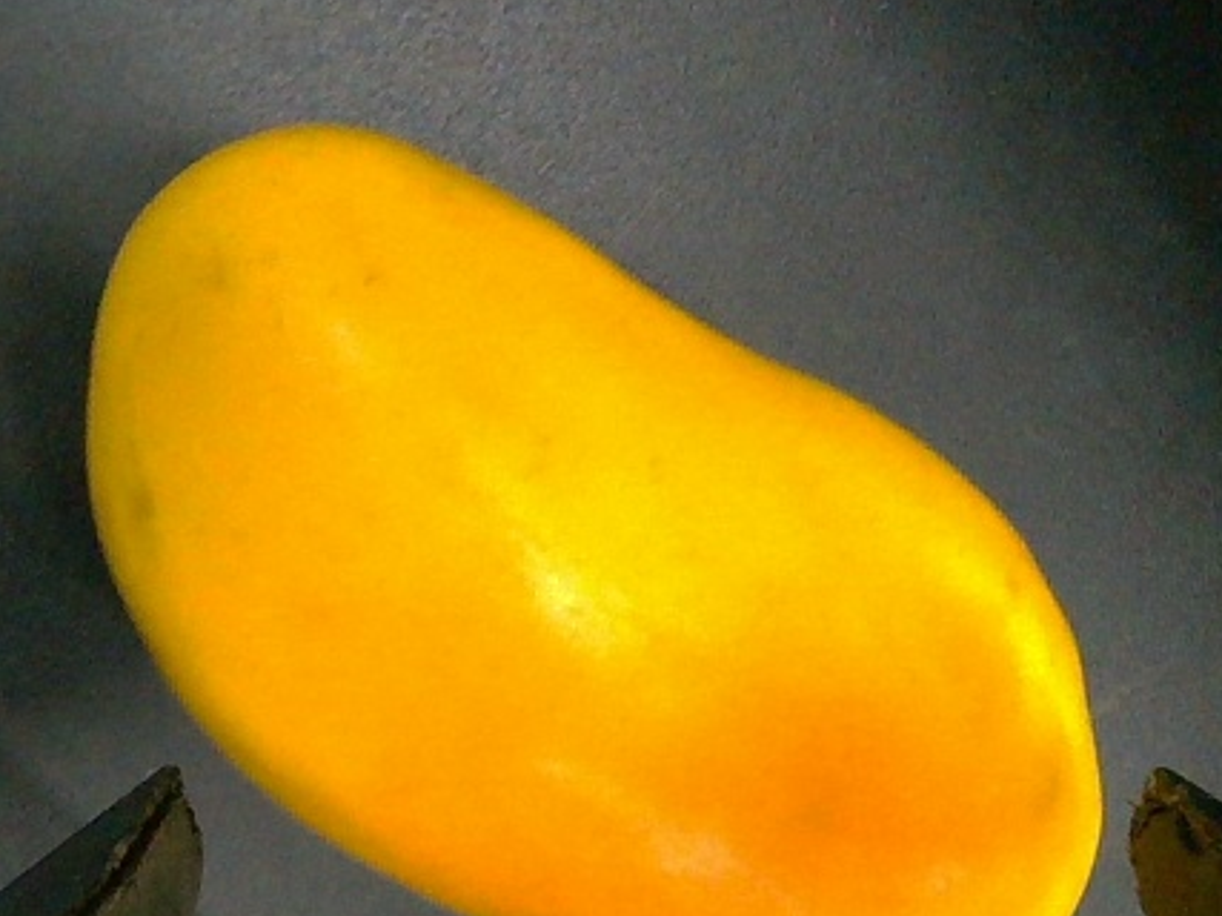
[INFO] the mango range from camera: 8 cm
[INFO] the mango aperture needed: 5 cm
[INFO] true length of the mango: 10 cm
